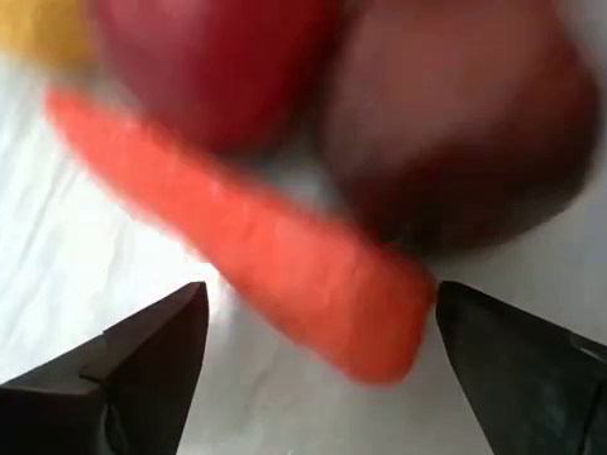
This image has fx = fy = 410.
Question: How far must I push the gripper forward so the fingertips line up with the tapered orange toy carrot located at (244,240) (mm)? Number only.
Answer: 5

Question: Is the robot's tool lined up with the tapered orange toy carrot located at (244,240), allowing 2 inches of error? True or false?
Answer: True.

